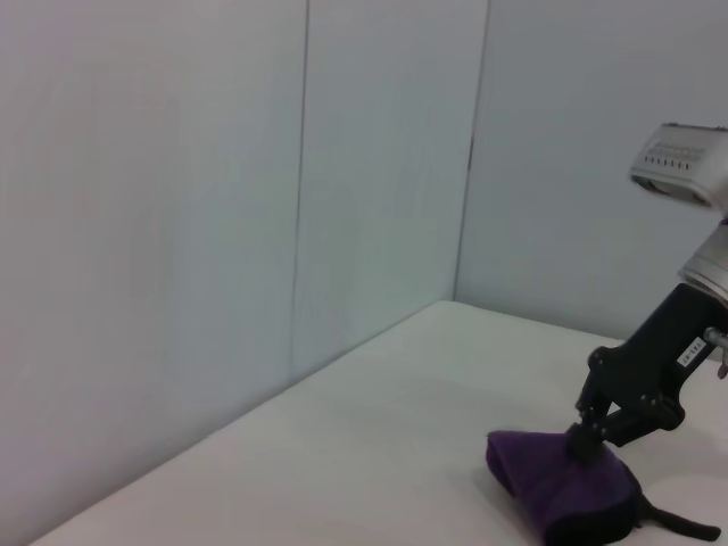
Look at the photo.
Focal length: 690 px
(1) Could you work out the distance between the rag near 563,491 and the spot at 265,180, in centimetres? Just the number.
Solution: 32.6
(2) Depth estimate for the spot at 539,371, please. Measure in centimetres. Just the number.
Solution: 76.8
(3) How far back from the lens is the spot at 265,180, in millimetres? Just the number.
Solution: 567
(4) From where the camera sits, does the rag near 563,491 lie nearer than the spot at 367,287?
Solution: Yep.
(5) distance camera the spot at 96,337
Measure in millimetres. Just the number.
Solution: 455
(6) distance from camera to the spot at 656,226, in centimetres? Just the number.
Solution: 87.1
